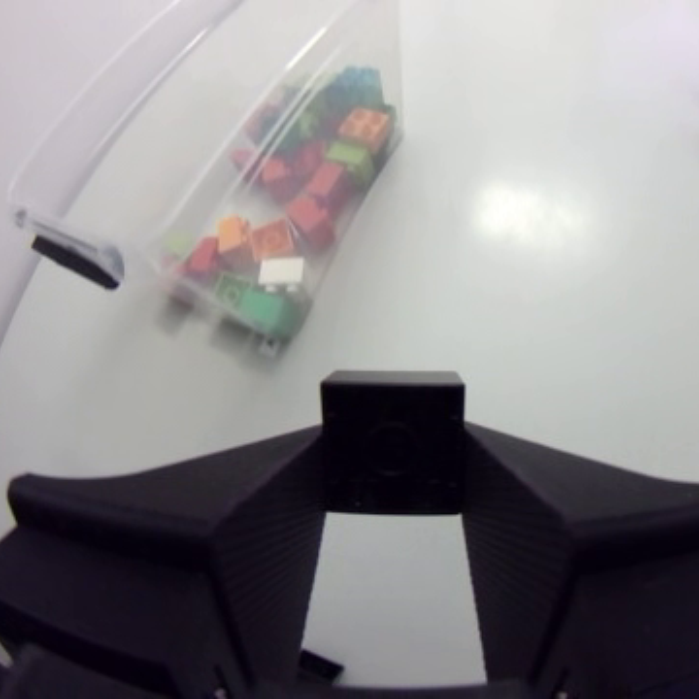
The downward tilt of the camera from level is 66 deg.
